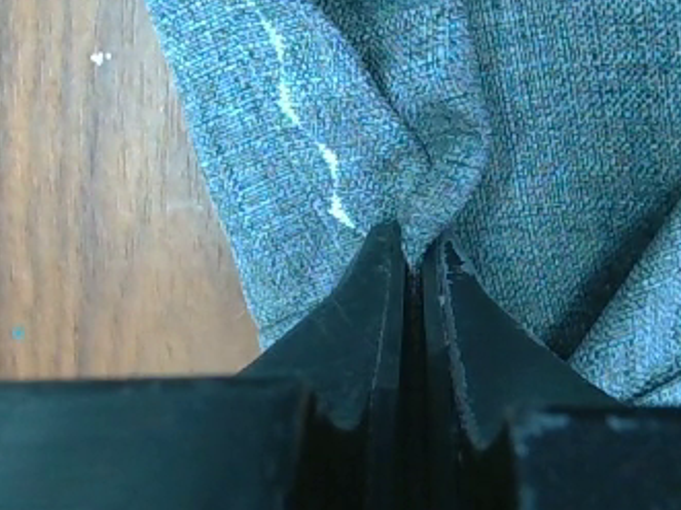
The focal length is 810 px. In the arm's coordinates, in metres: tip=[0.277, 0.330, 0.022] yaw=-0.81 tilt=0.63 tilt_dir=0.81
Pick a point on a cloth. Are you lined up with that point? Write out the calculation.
Cloth: pixel (505, 46)
Where the gripper would land if lowered vertically: (419, 221)
Offset right in the picture ≈ 0.016 m
Offset up in the picture ≈ 0.036 m
Picture right, in the arm's axes = (cos(yaw), sin(yaw)) = (cos(-0.81), sin(-0.81)) = (0.689, -0.724)
Picture up, in the arm's axes = (-sin(yaw), cos(yaw)) = (0.724, 0.689)
Move = offset right * picture right + offset up * picture up = 0.016 * (0.689, -0.724) + 0.036 * (0.724, 0.689) = (0.037, 0.013) m
Goal = tip + move = (0.277, 0.330) + (0.037, 0.013) = (0.314, 0.343) m
Length of the move = sqrt(0.037^2 + 0.013^2) = 0.039 m
Lined up (within 0.02 m)? 0.039 >= 0.02, so no
